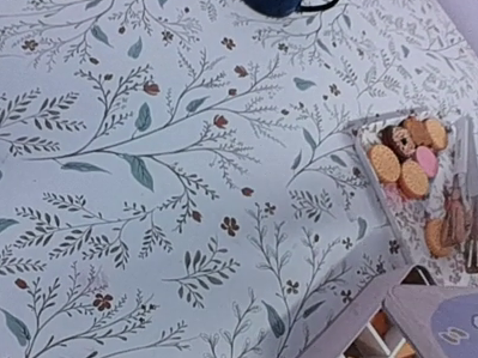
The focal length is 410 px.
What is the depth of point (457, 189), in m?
0.50
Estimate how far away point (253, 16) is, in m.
0.47
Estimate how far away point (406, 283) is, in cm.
37.6
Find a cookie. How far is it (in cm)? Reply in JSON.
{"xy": [386, 164], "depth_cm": 44.4}
